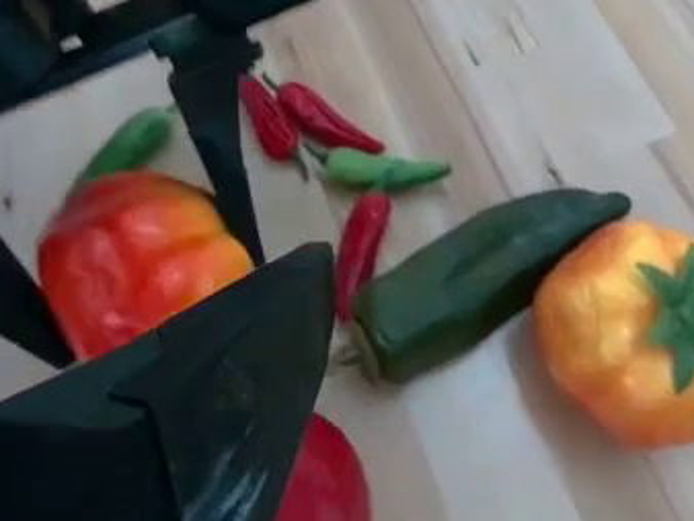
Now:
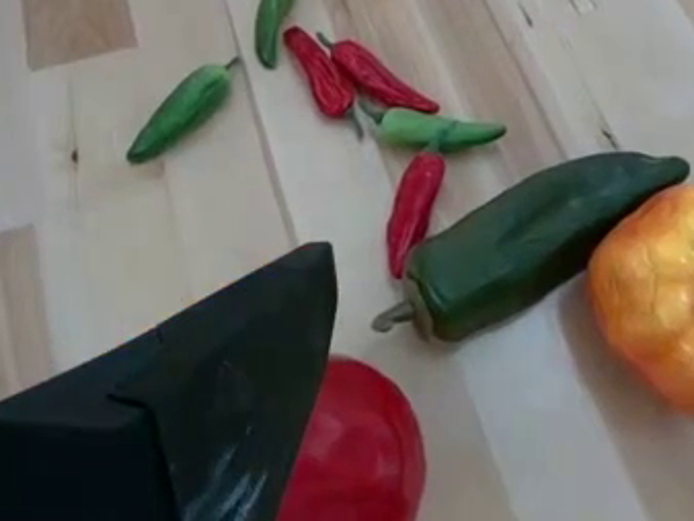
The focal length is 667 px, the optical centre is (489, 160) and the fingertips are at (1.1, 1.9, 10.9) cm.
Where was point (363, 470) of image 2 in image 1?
[306, 519]
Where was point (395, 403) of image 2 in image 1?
[340, 449]
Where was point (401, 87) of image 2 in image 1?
[347, 127]
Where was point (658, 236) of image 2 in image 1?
[599, 272]
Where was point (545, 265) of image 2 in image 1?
[490, 303]
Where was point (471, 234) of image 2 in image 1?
[417, 274]
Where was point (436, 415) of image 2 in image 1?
[382, 459]
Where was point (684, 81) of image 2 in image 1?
[626, 117]
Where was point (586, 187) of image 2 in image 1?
[529, 224]
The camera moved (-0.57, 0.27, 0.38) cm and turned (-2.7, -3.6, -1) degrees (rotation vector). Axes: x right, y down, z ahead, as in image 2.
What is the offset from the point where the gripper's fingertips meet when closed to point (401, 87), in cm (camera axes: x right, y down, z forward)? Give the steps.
Same point in image 1: (347, 127)
Lens distortion: small, but the shift is too small to rely on once the turn is undone
Depth ~ 30.2 cm
Right of the camera = (x - centre x) * depth / focal length = (401 - 489) * 30.2 / 667 = -4.0 cm
Down from the camera = (y - centre y) * depth / focal length = (87 - 160) * 30.2 / 667 = -3.3 cm
From the fingertips = (right, down, depth) - fingertips = (-4.0, -3.3, 30.2) - (1.1, 1.9, 10.9) = (-5.1, -5.2, 19.3) cm
Between the fingers? no
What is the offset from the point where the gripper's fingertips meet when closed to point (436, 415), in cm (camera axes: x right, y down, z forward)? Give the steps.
Same point in image 1: (382, 459)
Lens distortion: small
With the camera's turn undone = (382, 459) rotated by (2.7, 3.6, 1) degrees = (422, 418)
Disparity in x = 422 - 436 = -14 px
Pixels from centre = 422 - 489 = -67 px
Depth = (focal length * move right - pixels from centre * move ahead) / disparity = (667 * (-0.57) - (-67) * 0.38) / (-14) = (-380.19 - (-25.46)) / (-14) = -354.73 / (-14) = 25.3 cm
Right of the camera = (x - centre x) * depth / focal length = (436 - 489) * 25.3 / 667 = -2.0 cm
Down from the camera = (y - centre y) * depth / focal length = (415 - 160) * 25.3 / 667 = 9.7 cm
From the fingertips = (right, down, depth) - fingertips = (-2.0, 9.7, 25.3) - (1.1, 1.9, 10.9) = (-3.1, 7.8, 14.4) cm
Between the fingers? no
